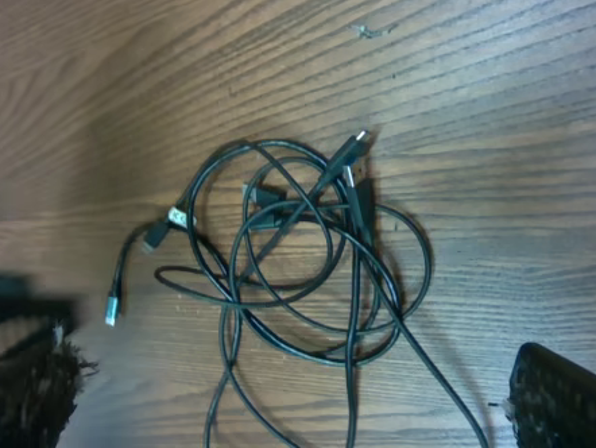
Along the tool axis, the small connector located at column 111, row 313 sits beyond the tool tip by 23.2 centimeters.
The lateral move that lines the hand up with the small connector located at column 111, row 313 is 16.7 centimeters left.
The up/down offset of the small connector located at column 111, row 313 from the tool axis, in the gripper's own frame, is 17.3 centimeters down.
